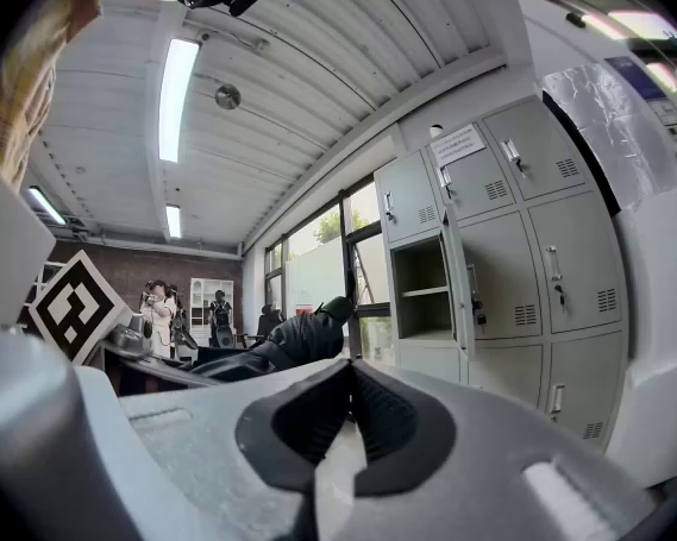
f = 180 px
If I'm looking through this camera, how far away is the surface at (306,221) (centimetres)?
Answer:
297.9 centimetres
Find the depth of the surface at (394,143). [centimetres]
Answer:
137.1 centimetres
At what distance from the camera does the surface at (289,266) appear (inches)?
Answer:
129.8 inches
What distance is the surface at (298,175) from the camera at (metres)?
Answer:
2.343 metres
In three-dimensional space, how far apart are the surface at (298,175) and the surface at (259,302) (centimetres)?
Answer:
280.5 centimetres
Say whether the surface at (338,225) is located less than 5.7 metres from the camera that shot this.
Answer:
Yes
